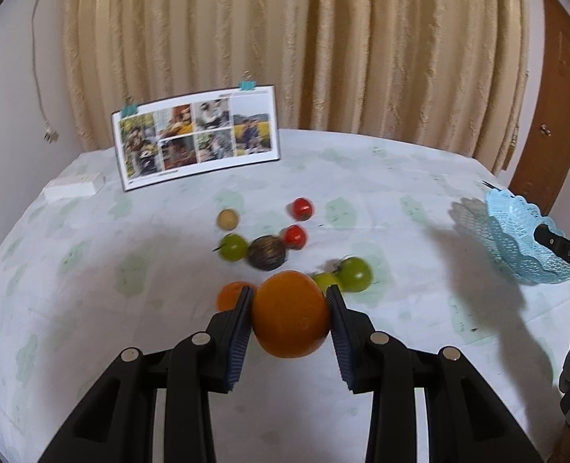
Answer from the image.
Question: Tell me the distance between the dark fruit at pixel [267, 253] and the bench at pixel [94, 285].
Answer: A straight line from the dark fruit at pixel [267, 253] to the bench at pixel [94, 285] would be 8.3 inches long.

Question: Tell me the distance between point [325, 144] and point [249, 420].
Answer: A straight line from point [325, 144] to point [249, 420] would be 19.7 inches long.

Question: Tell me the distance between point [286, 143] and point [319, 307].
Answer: A straight line from point [286, 143] to point [319, 307] would be 17.6 inches long.

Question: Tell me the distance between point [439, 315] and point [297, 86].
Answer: A straight line from point [439, 315] to point [297, 86] would be 32.4 inches long.

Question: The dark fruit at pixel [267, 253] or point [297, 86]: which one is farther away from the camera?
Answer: Comparing point [297, 86] and the dark fruit at pixel [267, 253], the more distant object is point [297, 86].

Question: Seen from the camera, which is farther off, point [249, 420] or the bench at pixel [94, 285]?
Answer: Of point [249, 420] and the bench at pixel [94, 285], the more remote from the camera is the bench at pixel [94, 285].

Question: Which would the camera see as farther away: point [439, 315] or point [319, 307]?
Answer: Depth comparison of point [439, 315] and point [319, 307]: the farther is point [439, 315].

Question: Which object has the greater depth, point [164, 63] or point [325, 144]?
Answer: Given point [164, 63] and point [325, 144], the farther one from the lens is point [164, 63].

